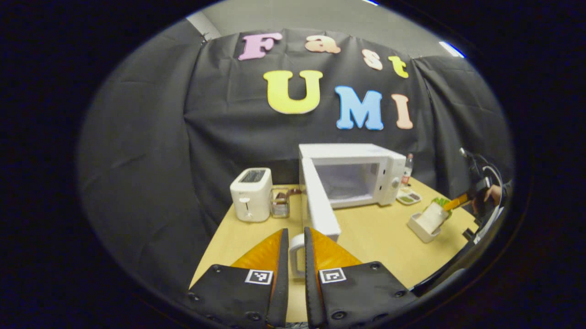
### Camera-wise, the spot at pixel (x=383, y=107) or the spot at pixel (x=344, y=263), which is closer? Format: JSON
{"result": "spot at pixel (x=344, y=263)"}

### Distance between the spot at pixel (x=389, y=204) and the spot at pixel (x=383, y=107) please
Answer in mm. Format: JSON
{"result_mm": 756}

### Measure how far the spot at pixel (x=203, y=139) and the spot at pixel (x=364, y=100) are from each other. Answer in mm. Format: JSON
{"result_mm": 1058}

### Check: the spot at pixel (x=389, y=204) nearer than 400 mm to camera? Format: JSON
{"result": false}

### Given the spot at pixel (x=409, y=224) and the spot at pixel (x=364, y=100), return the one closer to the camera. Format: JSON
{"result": "spot at pixel (x=409, y=224)"}

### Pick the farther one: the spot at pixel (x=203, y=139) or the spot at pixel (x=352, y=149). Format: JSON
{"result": "spot at pixel (x=203, y=139)"}

